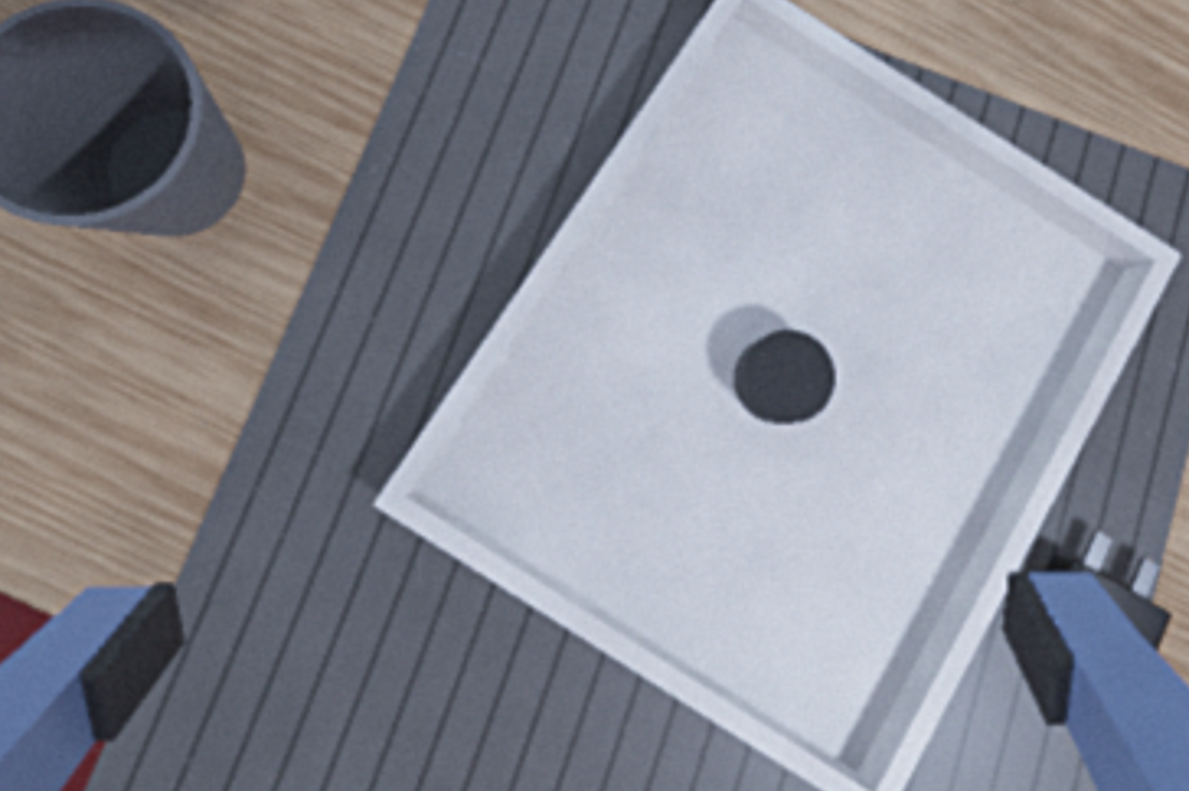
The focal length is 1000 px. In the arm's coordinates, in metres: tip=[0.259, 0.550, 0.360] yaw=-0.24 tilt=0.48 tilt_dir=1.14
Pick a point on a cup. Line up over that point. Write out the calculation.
Cup: pixel (93, 122)
Spot straight below the gripper: (588, 477)
Offset right in the image ≈ -0.186 m
Offset up in the image ≈ 0.134 m
Image right, in the arm's axes = (cos(yaw), sin(yaw)) = (cos(-0.24), sin(-0.24)) = (0.971, -0.238)
Image up, in the arm's axes = (-sin(yaw), cos(yaw)) = (0.238, 0.971)
Move = offset right × image right + offset up × image up = -0.186 × (0.971, -0.238) + 0.134 × (0.238, 0.971) = (-0.149, 0.174) m
Goal = tip + move = (0.259, 0.550) + (-0.149, 0.174) = (0.110, 0.724) m
Distance to move = √((-0.149)² + 0.174²) = 0.229 m
Lined up before the move (within 0.02 m)? 0.229 ≥ 0.02, so no
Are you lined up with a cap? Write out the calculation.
Cap: pixel (785, 377)
Spot straight below the gripper: (588, 477)
Offset right in the image ≈ 0.074 m
Offset up in the image ≈ 0.038 m
Image right, in the arm's axes = (cos(yaw), sin(yaw)) = (cos(-0.24), sin(-0.24)) = (0.971, -0.238)
Image up, in the arm's axes = (-sin(yaw), cos(yaw)) = (0.238, 0.971)
Move = offset right × image right + offset up × image up = 0.074 × (0.971, -0.238) + 0.038 × (0.238, 0.971) = (0.081, 0.019) m
Goal = tip + move = (0.259, 0.550) + (0.081, 0.019) = (0.340, 0.569) m
Distance to move = √(0.081² + 0.019²) = 0.083 m
Lined up (within 0.02 m)? 0.083 ≥ 0.02, so no
